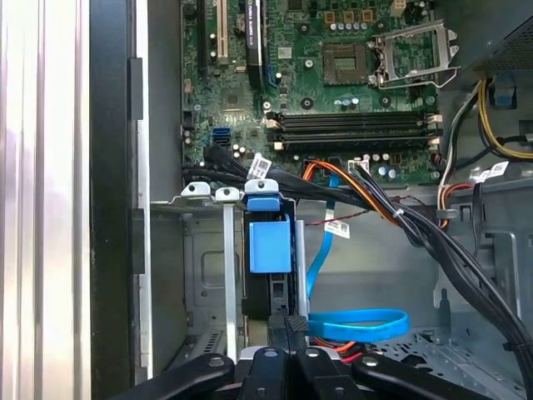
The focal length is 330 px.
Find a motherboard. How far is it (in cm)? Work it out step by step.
Location: (281, 82)
Edges: (183, 92), (436, 92)
Size in pixels = 436 - 183 = 253 px
True size ≈ 24.2 cm
Distance from the camera = focal length × true size / size in pixels = 330 × 24.2 / 253 = 31.6 cm
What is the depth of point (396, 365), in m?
0.106
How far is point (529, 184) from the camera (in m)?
0.202
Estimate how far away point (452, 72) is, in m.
0.291
